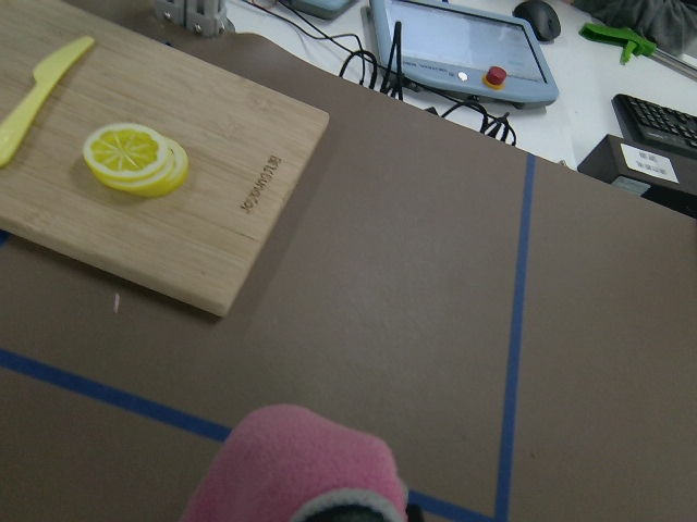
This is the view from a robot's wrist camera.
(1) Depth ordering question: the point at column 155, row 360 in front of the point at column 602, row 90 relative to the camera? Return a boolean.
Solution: true
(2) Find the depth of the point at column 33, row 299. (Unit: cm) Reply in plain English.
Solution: 33.6 cm.
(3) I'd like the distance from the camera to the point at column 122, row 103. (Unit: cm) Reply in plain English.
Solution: Roughly 42.9 cm from the viewpoint.
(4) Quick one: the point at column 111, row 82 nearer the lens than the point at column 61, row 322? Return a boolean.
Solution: false
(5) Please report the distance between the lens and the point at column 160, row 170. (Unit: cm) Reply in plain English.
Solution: About 38.0 cm.
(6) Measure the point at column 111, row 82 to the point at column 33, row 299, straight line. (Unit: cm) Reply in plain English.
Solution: Around 21.0 cm, point to point.
